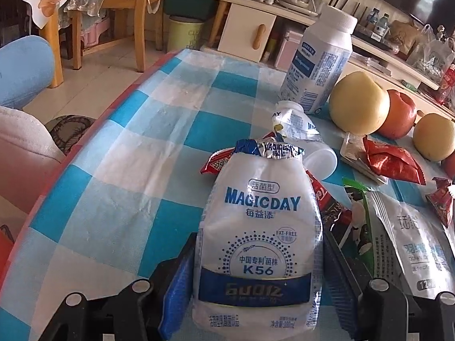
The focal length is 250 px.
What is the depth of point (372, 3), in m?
1.17
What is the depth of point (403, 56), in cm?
128.4
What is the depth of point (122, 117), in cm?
18.8
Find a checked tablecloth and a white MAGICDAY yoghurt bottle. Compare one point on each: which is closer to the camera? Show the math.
Checked tablecloth: at (111, 215), depth ≈ 13.5 cm
White MAGICDAY yoghurt bottle: at (258, 231), depth ≈ 10.2 cm
Depths: 10.2 < 13.5
Answer: white MAGICDAY yoghurt bottle
